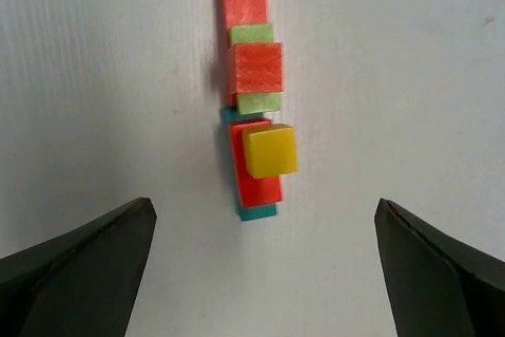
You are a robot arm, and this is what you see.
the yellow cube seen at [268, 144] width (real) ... 2.8 cm
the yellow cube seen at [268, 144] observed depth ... 21.9 cm
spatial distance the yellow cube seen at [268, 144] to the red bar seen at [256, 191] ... 4.0 cm
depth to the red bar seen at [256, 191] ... 24.7 cm
